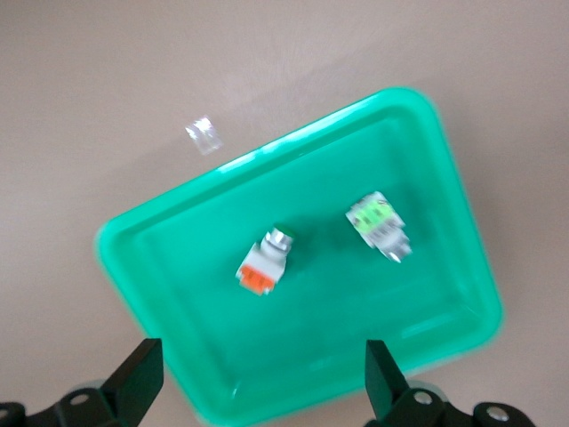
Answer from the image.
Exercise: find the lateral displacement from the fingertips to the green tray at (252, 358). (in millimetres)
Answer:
29 millimeters to the left
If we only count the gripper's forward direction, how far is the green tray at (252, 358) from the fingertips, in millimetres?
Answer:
approximately 208 millimeters
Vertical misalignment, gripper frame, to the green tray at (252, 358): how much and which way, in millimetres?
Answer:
113 millimeters down
